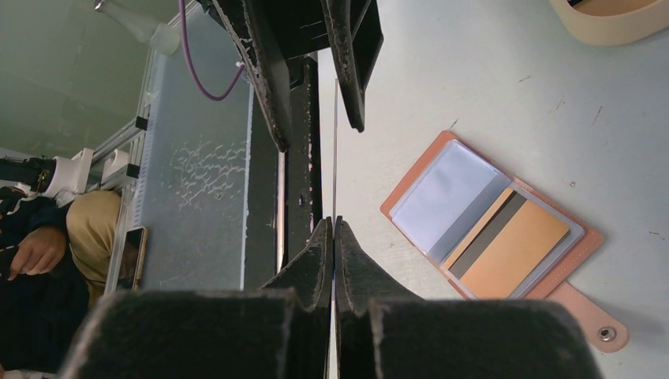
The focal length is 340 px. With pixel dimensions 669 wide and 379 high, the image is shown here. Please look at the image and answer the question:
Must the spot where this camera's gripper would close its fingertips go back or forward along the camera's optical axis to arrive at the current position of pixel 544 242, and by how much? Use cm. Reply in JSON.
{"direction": "forward", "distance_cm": 10.3}

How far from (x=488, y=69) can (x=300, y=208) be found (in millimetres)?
258

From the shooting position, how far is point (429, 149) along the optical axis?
0.339 meters

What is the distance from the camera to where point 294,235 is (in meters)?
0.421

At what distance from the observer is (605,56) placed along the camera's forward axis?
0.883 ft

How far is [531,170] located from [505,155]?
0.025 m

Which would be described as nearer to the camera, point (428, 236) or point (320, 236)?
point (320, 236)

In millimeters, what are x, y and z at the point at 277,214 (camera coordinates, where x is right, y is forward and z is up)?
(-79, 448, -32)

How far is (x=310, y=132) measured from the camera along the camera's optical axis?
0.453 metres

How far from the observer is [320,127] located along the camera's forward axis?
44.6 cm

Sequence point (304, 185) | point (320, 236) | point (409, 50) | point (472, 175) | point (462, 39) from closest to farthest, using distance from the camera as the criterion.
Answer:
1. point (320, 236)
2. point (472, 175)
3. point (462, 39)
4. point (409, 50)
5. point (304, 185)

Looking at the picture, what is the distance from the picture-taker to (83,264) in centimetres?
86.4

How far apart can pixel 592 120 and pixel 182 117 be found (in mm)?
675

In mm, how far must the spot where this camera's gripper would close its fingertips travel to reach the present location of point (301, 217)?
276

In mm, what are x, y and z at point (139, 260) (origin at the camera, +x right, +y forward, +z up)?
(-369, 629, -131)

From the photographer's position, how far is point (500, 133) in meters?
0.304

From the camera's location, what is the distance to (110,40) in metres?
1.267

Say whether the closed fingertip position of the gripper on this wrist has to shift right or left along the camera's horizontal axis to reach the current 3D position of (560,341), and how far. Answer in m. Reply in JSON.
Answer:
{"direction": "right", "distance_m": 0.022}

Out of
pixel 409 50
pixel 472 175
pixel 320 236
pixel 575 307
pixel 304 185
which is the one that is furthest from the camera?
pixel 304 185

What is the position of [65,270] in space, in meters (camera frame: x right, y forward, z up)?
(-0.706, 0.872, -0.209)

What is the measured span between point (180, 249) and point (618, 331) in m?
0.563

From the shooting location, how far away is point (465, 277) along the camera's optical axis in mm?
280

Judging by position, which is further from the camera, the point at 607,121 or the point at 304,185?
the point at 304,185

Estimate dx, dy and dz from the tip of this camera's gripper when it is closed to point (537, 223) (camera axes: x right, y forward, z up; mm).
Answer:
(155, 109, -9)

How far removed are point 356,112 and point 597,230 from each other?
8.64 inches

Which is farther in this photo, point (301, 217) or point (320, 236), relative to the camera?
point (301, 217)

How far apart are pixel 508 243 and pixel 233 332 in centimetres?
27.9
